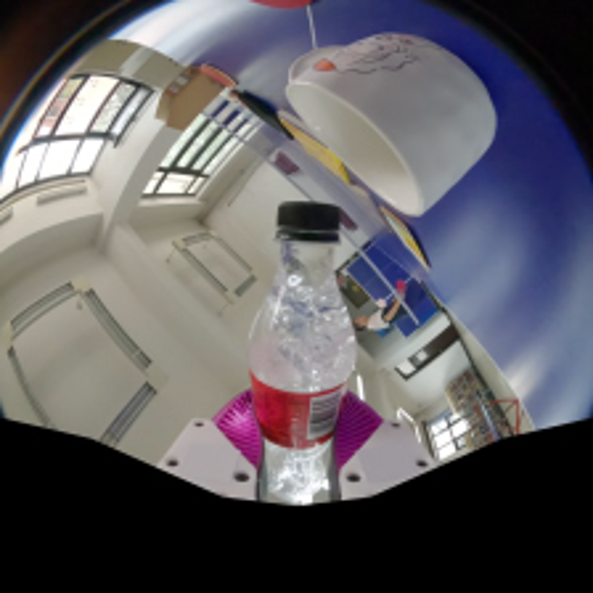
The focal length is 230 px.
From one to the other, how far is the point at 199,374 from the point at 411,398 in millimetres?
8530

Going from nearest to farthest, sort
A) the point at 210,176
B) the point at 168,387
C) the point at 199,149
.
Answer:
the point at 168,387
the point at 199,149
the point at 210,176

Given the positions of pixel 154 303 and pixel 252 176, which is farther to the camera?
pixel 252 176

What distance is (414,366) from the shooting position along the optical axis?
303.18 inches

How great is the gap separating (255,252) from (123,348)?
5.09 m

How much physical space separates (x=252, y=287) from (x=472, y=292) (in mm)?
5986

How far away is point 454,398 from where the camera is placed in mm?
6717

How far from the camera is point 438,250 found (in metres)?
0.42

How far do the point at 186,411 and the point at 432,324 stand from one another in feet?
23.70

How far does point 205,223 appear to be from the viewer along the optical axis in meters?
6.53

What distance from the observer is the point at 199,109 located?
2.114ft

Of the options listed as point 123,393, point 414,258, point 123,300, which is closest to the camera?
point 414,258

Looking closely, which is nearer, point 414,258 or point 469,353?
point 414,258

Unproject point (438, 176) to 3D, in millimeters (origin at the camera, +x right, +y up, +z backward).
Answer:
(66, 56, -82)

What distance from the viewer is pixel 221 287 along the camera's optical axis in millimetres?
4229

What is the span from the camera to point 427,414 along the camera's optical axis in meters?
7.64

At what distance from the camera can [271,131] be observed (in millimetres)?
1028

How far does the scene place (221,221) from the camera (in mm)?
6449

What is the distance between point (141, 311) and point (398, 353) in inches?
290.36

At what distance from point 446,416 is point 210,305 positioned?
30.104ft

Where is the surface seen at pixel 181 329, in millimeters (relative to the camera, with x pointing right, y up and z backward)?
(-1750, -513, -3178)

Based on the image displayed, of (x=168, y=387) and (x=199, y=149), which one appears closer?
(x=168, y=387)

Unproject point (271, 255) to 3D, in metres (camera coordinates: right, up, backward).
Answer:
(-0.738, 1.163, -6.605)
